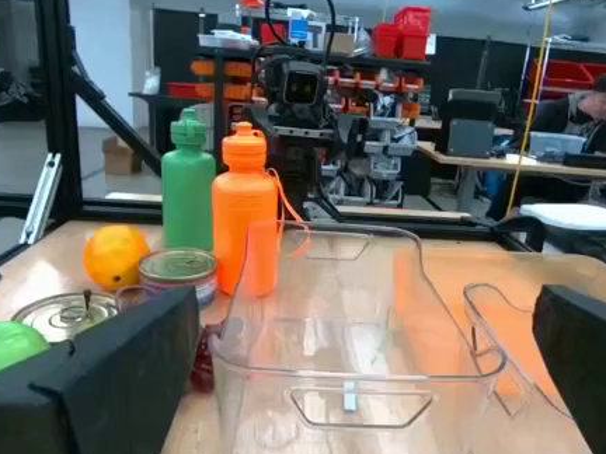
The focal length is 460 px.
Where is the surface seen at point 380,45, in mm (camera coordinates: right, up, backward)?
(393, 914, -2252)

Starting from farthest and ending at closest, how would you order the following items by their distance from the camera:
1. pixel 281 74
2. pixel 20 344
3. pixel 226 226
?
pixel 281 74 > pixel 226 226 > pixel 20 344

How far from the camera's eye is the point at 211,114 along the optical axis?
2.743m

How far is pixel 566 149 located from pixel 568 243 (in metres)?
0.751

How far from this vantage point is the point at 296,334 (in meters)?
0.449

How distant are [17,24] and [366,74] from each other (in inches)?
155.96

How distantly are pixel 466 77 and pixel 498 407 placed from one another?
469.6 centimetres

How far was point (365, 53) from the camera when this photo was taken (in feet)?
7.353

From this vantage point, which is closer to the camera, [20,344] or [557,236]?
[20,344]

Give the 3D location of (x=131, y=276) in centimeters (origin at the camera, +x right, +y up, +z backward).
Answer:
(-19.1, -5.5, -51.1)

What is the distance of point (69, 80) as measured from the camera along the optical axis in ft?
2.227

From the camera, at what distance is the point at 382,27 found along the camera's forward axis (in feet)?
7.289

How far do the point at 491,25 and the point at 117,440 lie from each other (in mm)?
5524

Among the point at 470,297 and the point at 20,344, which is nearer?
the point at 20,344

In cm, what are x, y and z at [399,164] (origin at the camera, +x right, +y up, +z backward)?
(51.3, 33.3, -239.4)

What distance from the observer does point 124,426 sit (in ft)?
0.247

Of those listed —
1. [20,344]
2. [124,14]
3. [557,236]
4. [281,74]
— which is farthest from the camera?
[124,14]

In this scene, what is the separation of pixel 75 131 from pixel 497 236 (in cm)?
72.0

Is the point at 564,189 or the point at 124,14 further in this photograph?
the point at 124,14

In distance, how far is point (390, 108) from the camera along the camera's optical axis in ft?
7.530

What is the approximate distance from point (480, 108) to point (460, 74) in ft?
8.156

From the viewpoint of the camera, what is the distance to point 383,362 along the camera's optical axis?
16.48 inches

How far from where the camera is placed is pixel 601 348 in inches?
3.18
